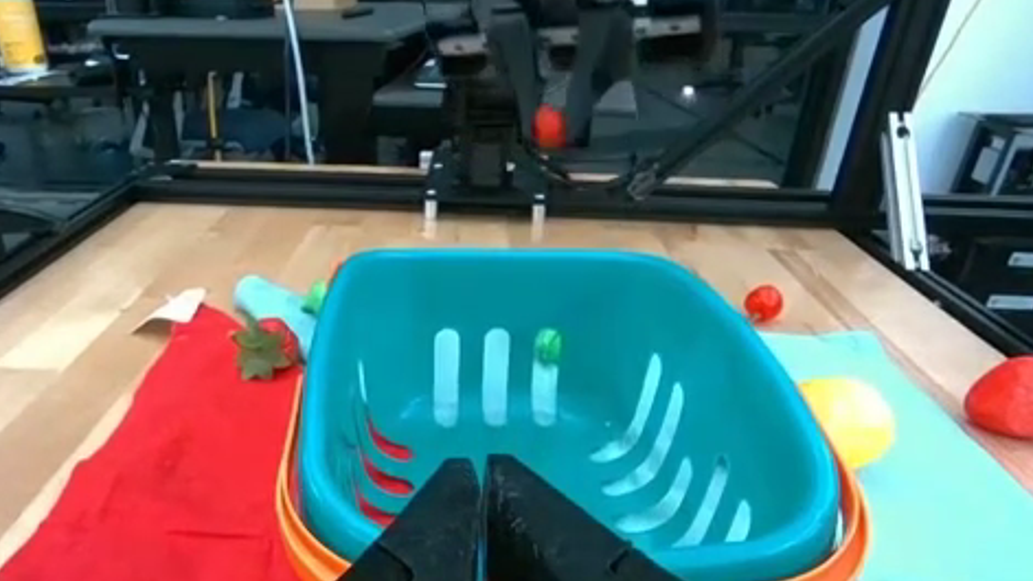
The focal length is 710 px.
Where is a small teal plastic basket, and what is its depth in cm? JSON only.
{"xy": [663, 424], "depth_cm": 32.7}
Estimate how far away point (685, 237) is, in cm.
66.5
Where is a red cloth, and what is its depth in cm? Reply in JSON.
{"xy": [152, 551], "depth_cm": 29.1}
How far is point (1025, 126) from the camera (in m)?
2.90
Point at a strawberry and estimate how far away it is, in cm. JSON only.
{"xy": [1025, 397], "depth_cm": 36.8}
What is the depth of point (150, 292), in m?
0.52
